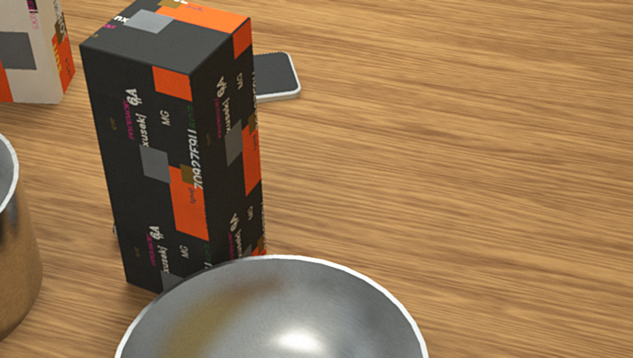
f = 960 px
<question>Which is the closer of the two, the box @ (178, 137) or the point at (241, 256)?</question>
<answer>It looks like the box @ (178, 137) is nearer.</answer>
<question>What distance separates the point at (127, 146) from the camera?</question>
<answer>It's about 23.5 inches away.</answer>
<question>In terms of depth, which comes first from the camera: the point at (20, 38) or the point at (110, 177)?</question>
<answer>The point at (110, 177).</answer>
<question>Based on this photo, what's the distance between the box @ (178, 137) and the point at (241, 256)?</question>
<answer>roughly 5.1 inches</answer>
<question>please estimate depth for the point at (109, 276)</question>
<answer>27.4 inches.</answer>
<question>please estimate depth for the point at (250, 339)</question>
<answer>Somewhere near 24.9 inches.</answer>
